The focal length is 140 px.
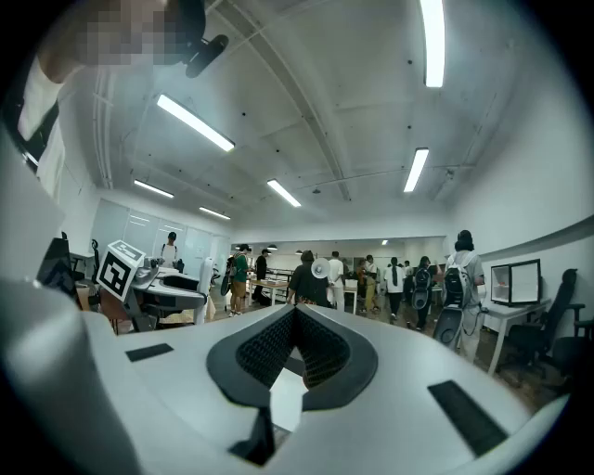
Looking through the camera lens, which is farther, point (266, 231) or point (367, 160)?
point (266, 231)

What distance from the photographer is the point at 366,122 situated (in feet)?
5.839

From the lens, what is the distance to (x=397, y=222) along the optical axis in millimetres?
3347

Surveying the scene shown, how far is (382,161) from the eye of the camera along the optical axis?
2.531 metres

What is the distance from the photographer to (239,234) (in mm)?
6441

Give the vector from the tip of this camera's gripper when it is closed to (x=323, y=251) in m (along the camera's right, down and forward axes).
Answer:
(1.177, 0.587, 5.887)

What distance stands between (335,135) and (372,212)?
8.095ft

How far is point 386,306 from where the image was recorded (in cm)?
394.2

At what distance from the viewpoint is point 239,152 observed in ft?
9.578

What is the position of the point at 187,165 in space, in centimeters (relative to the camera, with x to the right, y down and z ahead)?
(-320.7, -210.3, 326.0)

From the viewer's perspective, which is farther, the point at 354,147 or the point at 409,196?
the point at 409,196

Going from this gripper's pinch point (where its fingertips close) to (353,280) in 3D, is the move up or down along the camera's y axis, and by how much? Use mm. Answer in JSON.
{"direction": "down", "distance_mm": 1216}

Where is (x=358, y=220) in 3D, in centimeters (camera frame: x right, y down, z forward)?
(183.3, -49.4, 392.8)

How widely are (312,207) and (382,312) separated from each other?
3994 millimetres

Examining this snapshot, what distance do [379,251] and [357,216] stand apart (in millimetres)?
3394

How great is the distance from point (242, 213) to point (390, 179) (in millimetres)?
6151

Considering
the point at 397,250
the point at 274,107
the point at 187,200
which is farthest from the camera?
the point at 397,250

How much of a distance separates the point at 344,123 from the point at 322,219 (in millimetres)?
2937

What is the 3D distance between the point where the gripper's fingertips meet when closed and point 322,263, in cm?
96.6

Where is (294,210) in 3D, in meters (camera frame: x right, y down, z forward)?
(-0.061, -0.991, 5.107)

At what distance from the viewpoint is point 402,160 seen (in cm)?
230.8

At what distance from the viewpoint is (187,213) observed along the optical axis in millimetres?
4833

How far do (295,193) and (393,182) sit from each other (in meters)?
2.852

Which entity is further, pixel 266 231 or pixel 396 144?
pixel 266 231

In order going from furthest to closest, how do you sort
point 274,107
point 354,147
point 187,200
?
point 187,200
point 354,147
point 274,107

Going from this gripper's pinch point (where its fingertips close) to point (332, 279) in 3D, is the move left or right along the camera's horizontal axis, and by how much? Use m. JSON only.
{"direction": "right", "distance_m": 0.889}

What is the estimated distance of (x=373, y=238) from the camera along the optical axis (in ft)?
11.890
